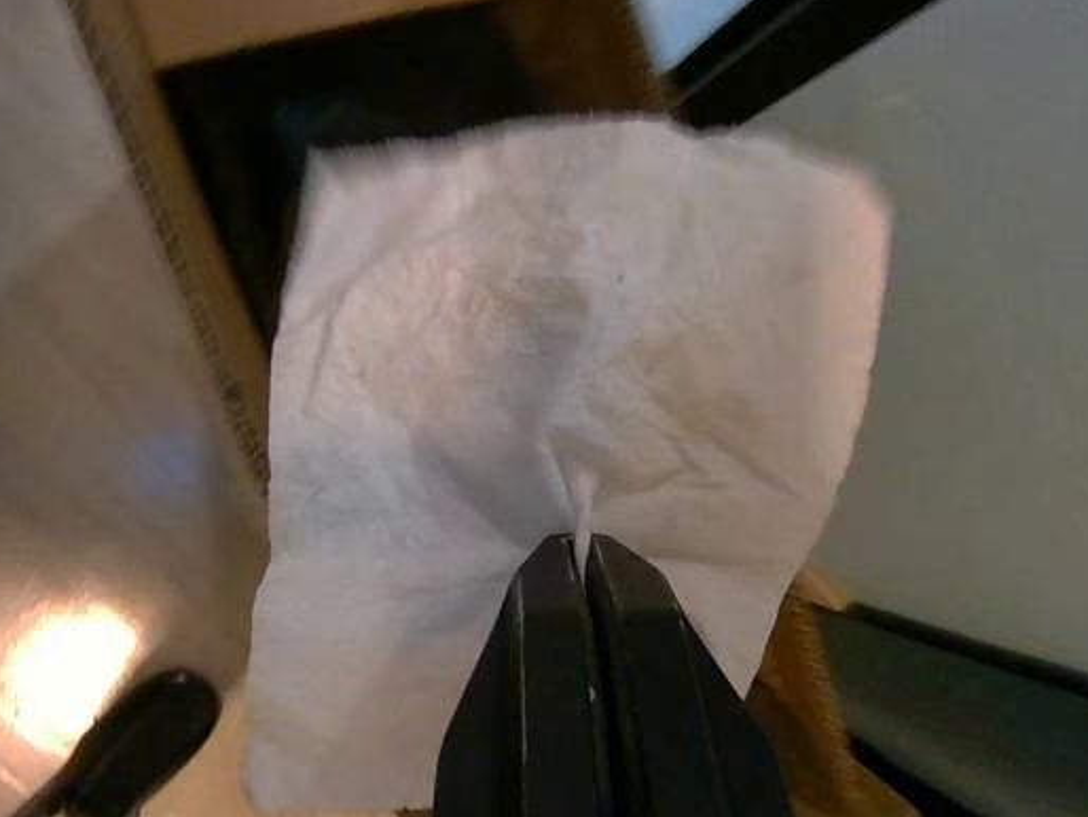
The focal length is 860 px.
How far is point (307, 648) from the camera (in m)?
0.119
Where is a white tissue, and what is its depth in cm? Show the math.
Pixel: (551, 398)
Opposite edges: (269, 449), (834, 495)
Size in pixels = sqrt((834 - 269)**2 + (495 - 449)**2) = 567 px
True size ~ 7.9 cm
Distance from the camera = focal length * true size / size in pixels = 860 * 7.9 / 567 = 12.0 cm
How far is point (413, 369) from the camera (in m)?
0.116
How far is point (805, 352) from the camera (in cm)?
11.5
